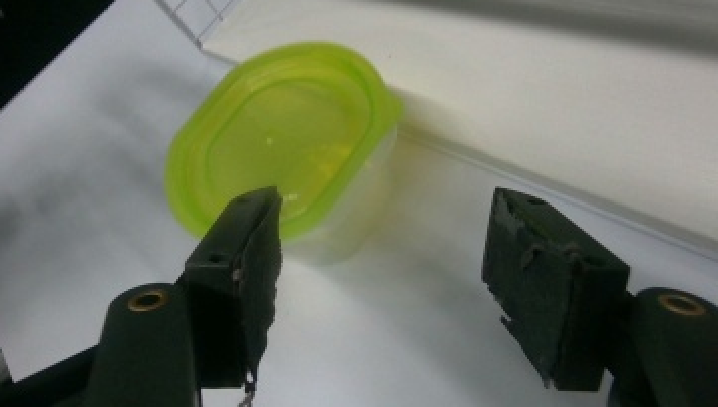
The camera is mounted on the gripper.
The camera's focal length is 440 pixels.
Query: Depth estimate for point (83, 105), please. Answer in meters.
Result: 0.384
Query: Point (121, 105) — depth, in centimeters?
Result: 35.8
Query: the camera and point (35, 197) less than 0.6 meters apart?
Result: yes
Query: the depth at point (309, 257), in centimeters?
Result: 22.0
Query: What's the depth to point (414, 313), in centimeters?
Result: 18.8
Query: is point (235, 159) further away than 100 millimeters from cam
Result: yes
